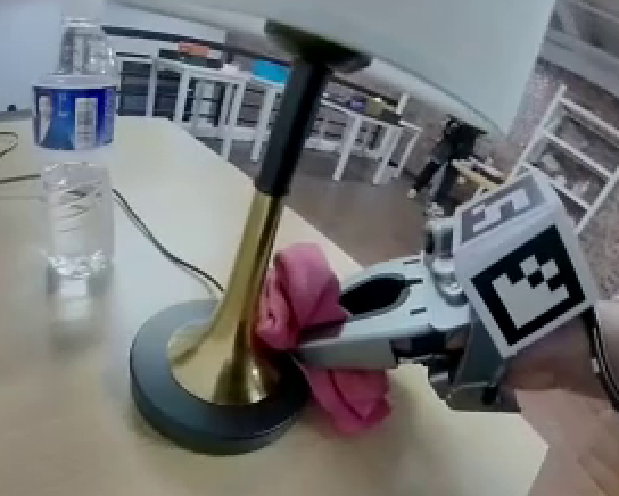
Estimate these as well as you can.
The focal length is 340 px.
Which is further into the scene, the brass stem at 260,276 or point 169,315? point 169,315
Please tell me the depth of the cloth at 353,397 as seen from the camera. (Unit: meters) 0.222 m
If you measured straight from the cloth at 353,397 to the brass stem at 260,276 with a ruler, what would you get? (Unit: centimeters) 11.0 cm
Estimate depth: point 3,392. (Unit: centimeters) 16.0 cm
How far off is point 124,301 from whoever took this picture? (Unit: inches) 10.7 in
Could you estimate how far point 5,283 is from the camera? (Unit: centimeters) 24.2 cm
